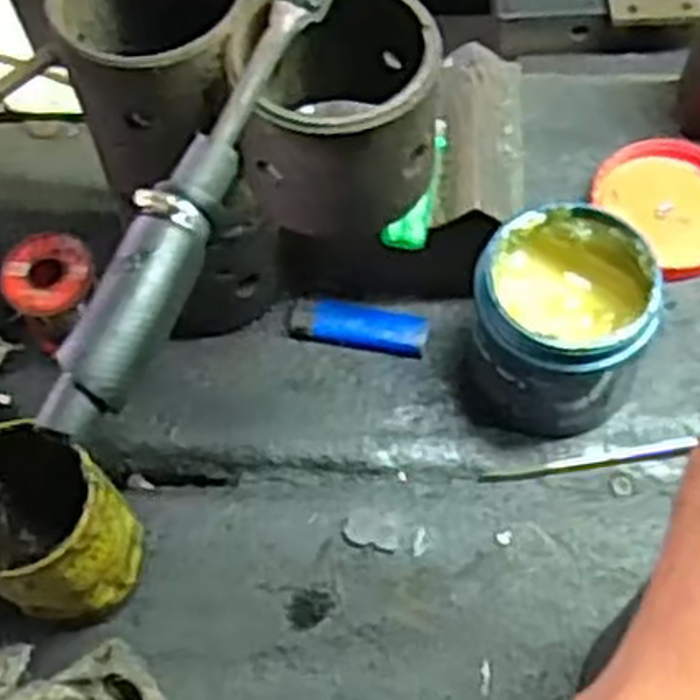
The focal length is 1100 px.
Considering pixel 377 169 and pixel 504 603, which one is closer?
pixel 377 169

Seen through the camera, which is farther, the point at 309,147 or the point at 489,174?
the point at 489,174

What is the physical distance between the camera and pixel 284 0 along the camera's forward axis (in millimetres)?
448

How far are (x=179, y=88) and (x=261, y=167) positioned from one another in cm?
4.9

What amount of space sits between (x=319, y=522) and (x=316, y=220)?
189mm

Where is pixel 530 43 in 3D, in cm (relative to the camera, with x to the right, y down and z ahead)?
(16.6, -28.2, 100.9)

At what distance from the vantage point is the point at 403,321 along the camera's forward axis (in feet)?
2.121

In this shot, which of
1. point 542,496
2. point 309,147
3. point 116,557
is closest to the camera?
point 309,147

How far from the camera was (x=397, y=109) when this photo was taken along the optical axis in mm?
438

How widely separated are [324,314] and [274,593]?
16.4 centimetres

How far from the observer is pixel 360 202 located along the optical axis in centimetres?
47.8

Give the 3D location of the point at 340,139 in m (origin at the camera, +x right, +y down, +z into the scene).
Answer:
(-0.004, -0.084, 0.437)

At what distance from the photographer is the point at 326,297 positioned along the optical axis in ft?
2.148

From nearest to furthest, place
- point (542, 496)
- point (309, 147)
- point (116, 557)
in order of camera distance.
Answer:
point (309, 147), point (116, 557), point (542, 496)

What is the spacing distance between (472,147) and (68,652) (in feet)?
1.135

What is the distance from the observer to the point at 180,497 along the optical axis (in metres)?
0.628

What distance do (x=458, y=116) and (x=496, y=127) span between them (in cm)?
2.2

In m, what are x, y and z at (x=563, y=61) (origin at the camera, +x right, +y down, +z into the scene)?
(0.197, -0.266, 1.014)

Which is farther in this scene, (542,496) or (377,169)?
(542,496)

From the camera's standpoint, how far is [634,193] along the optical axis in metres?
0.690

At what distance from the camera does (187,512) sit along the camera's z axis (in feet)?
2.024

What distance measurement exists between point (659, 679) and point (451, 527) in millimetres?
346

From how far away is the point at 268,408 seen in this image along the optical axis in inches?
25.11
